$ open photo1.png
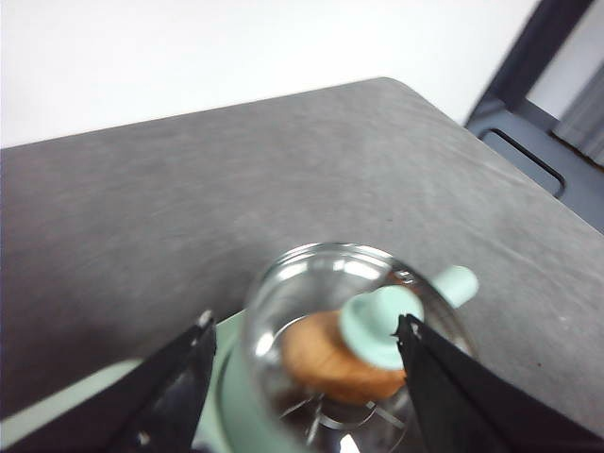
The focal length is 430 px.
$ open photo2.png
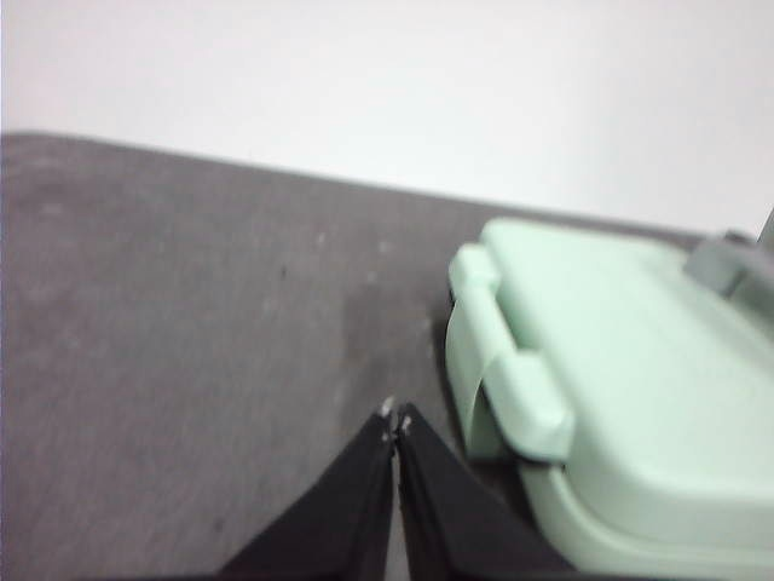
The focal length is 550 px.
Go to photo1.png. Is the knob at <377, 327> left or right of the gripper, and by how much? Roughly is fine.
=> right 4 centimeters
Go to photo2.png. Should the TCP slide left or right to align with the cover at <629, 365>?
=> right
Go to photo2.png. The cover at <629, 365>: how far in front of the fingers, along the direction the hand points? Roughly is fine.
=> roughly 13 centimeters
